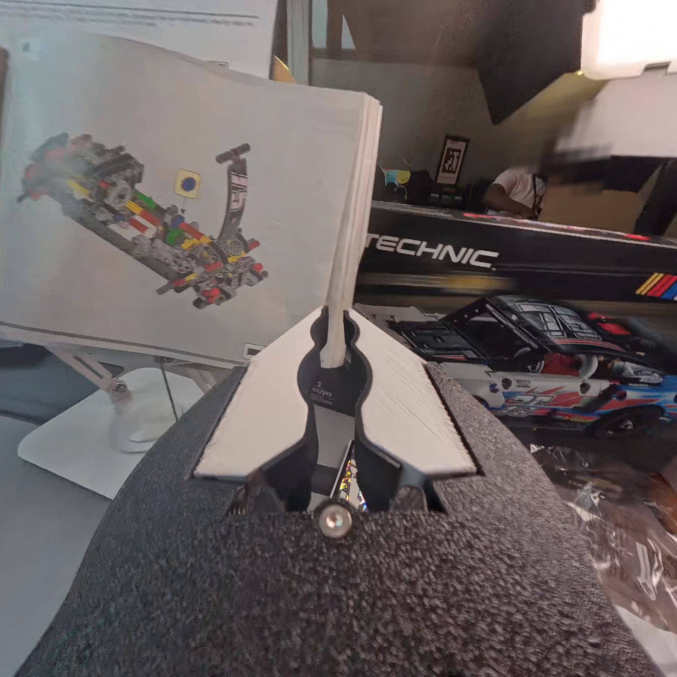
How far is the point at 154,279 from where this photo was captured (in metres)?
0.202

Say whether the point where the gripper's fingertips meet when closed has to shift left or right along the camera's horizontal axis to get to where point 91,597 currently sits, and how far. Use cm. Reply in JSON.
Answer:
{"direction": "left", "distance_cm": 4.0}

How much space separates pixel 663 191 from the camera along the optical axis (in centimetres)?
26.2

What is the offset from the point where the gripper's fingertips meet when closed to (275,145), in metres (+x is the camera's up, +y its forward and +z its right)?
(0.119, 0.043, -0.044)

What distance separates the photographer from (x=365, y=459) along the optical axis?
2.83 inches

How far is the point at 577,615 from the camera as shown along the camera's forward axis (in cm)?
4.2

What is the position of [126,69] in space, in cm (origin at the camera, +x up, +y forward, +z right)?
(16.9, 17.9, -13.3)

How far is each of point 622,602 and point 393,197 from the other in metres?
2.333

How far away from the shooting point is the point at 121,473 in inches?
11.49

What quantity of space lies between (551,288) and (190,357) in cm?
29.1

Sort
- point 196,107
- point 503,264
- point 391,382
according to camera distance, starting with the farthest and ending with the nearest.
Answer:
point 503,264, point 196,107, point 391,382

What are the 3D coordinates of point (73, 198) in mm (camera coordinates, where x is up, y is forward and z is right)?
(93, 188, -176)

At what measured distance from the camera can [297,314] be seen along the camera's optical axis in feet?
0.669

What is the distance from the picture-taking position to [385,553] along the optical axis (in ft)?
0.156

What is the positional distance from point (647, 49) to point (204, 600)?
409 mm

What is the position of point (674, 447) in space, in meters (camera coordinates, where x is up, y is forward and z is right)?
(-0.101, 0.261, 0.308)

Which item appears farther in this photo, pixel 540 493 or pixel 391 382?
pixel 391 382

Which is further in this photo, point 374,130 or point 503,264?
point 503,264

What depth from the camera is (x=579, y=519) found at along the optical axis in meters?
0.250

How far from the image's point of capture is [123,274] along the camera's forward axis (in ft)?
0.651

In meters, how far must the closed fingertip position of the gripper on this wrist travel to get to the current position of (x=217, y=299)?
0.105

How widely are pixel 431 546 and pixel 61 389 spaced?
52.2cm

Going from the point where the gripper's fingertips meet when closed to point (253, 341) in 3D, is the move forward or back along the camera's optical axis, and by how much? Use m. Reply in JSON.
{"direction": "forward", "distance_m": 0.057}

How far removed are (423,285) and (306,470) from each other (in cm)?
22.9

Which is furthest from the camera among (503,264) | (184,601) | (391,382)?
(503,264)

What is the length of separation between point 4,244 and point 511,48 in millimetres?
410

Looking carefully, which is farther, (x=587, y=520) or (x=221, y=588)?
(x=587, y=520)
